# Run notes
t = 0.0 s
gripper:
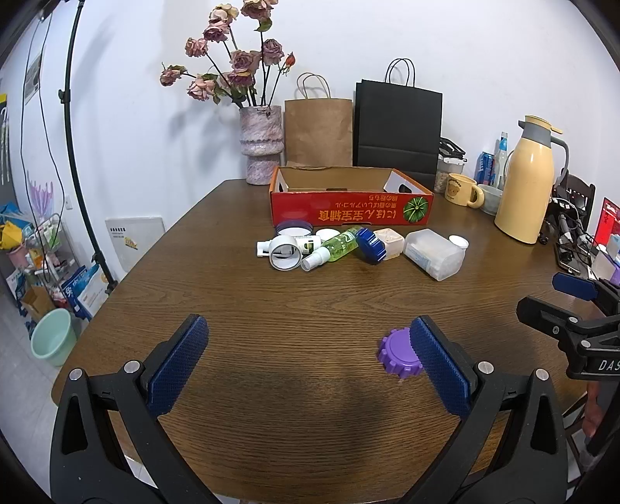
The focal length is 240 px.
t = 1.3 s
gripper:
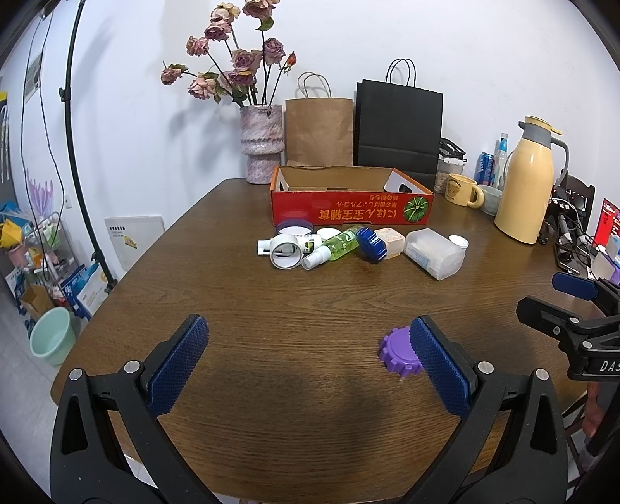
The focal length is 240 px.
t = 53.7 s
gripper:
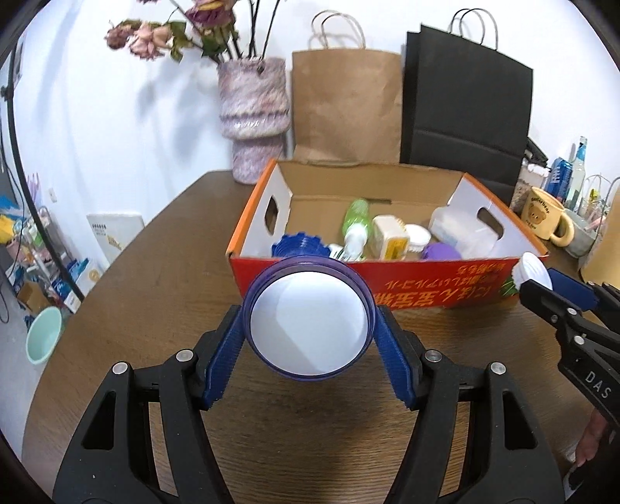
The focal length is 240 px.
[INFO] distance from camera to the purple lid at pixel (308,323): 112 mm
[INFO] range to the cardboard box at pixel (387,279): 171 mm
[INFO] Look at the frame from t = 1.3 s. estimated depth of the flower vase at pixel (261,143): 609 mm
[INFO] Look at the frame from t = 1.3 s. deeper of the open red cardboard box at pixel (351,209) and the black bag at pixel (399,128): the black bag
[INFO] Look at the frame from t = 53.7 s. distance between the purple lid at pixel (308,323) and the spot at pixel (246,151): 367 mm
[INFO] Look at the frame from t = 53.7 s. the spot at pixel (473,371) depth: 62 mm
